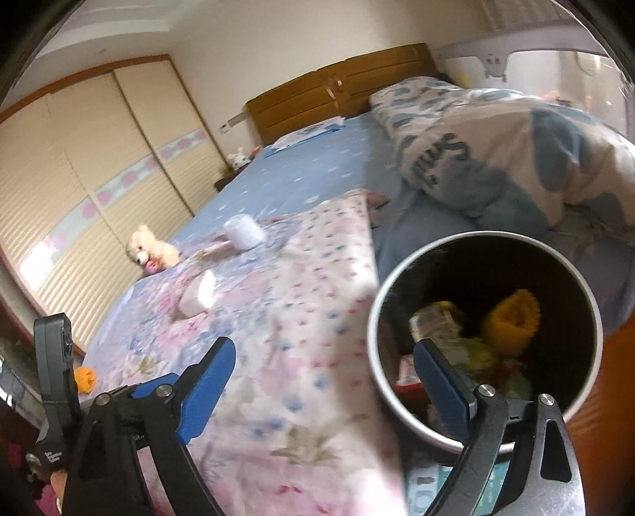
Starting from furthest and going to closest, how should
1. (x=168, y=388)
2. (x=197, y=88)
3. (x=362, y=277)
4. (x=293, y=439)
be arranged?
1. (x=197, y=88)
2. (x=362, y=277)
3. (x=293, y=439)
4. (x=168, y=388)

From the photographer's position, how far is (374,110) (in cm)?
132.9

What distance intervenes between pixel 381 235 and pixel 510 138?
277 mm

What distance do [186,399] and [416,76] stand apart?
233.9 cm

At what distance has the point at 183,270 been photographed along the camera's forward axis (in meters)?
0.511

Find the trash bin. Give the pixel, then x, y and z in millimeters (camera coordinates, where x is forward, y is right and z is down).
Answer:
(379, 302), at (202, 48, 25)

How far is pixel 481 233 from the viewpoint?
20.6cm

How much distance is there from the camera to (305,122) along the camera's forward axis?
194.7 cm

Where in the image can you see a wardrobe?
(79,179)

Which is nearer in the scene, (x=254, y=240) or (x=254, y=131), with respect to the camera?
(x=254, y=240)

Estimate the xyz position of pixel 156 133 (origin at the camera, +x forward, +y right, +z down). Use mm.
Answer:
(1552, -1500, -1251)

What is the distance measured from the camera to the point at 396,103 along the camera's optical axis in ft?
4.067

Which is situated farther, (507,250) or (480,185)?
(480,185)

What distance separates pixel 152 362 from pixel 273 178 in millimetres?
1046

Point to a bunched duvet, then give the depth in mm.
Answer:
(496, 151), 258 mm

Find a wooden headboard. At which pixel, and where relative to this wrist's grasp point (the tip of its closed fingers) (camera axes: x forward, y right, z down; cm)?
(337,95), offset (159.9, 13.0, -157.8)

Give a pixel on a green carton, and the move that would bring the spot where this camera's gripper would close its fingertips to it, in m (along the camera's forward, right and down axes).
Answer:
(435, 324), offset (0.100, 0.114, 0.016)

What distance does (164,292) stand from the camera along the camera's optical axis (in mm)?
474

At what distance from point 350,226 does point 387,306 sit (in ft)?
0.597

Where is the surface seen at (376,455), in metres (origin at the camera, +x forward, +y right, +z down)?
(0.129, 0.036, 0.123)

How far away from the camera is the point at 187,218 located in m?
1.942

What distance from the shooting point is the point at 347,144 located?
111.8 centimetres

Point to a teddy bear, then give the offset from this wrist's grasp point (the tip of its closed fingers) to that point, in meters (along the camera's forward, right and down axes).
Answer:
[149, 248], offset (0.495, -0.544, -0.112)
